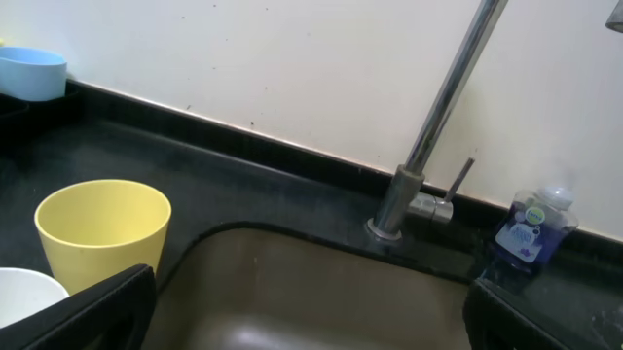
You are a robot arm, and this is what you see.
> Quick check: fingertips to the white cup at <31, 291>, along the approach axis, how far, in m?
About 0.070m along the axis.
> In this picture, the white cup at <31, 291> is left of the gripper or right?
Left.
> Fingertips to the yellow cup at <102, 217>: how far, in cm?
I'd put it at 22.6cm.
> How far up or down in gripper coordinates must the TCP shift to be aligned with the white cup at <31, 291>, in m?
The gripper's vertical error to the white cup at <31, 291>, expressed in its own frame, is 0.082m down.
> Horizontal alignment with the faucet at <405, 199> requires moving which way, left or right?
My answer: right.
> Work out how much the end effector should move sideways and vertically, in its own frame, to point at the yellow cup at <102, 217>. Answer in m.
It's 0.168m to the left and 0.070m down in the gripper's frame.
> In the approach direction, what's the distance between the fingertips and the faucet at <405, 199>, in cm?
Around 29.2cm to go.
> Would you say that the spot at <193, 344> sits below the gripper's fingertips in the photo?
Yes.
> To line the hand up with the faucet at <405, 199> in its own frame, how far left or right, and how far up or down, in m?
To line the gripper up with the faucet at <405, 199> in its own frame, it should move 0.121m to the right and 0.149m down.
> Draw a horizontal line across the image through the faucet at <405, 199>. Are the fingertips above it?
No.
